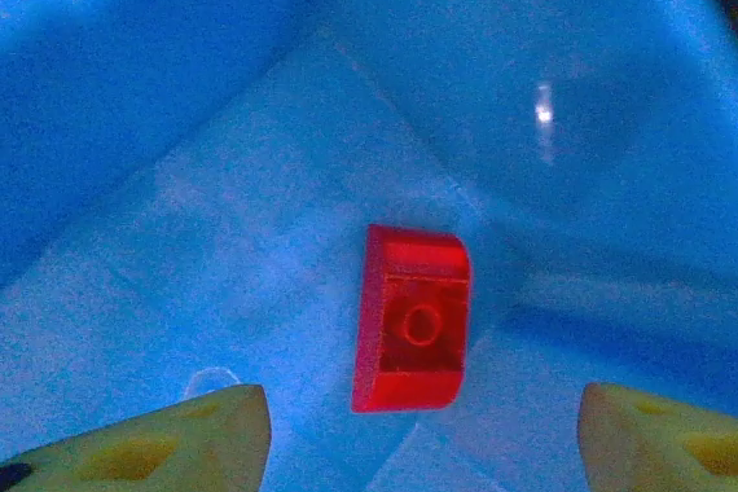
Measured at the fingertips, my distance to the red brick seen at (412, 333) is 7 centimetres.
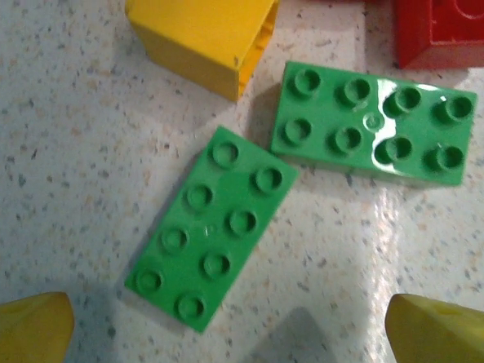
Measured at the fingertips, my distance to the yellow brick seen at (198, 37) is 8 centimetres.
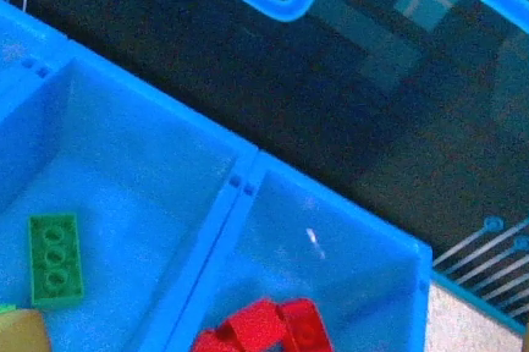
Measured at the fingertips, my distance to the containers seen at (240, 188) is 23 centimetres.
